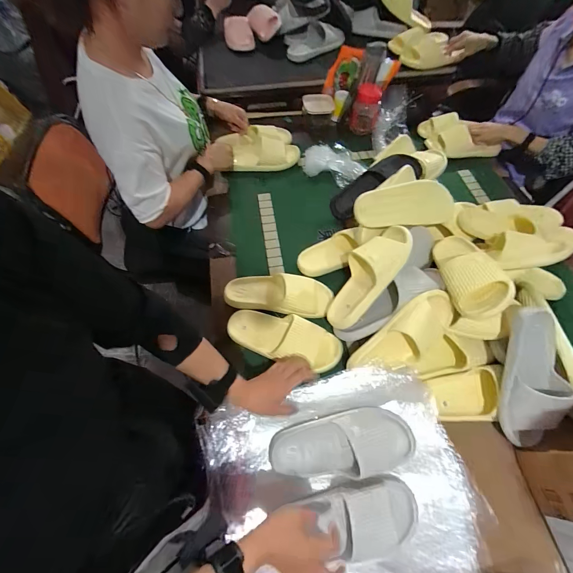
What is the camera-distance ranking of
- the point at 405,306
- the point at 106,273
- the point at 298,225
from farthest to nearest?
the point at 298,225
the point at 106,273
the point at 405,306

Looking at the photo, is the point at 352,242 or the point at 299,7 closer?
the point at 352,242

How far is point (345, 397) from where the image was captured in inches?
23.20

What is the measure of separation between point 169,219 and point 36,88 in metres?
1.389

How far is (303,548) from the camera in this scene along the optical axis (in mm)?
394

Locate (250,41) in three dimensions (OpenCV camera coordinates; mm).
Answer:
(-129, -885, 1080)

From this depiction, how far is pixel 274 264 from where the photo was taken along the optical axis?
2.616 feet

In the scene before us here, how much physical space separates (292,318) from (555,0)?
1782 millimetres

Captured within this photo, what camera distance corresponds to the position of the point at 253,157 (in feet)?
3.127

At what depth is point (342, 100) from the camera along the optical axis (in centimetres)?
104.8

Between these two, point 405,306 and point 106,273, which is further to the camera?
point 106,273

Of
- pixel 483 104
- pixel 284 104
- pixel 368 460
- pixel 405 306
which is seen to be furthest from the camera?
pixel 483 104

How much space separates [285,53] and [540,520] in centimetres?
141.3

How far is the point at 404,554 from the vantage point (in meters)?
0.483

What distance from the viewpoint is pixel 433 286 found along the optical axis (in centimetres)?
61.4

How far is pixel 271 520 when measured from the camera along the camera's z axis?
41.6 cm

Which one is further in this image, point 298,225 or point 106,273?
point 298,225

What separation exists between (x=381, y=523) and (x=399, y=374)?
0.246m

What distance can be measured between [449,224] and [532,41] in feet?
2.907

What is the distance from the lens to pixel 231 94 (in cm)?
105.8

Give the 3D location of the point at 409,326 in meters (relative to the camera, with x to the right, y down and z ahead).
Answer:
(0.243, 0.080, 0.592)

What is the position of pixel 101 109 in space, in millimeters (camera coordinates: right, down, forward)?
(-377, -360, 608)

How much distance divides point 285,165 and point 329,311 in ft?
1.759
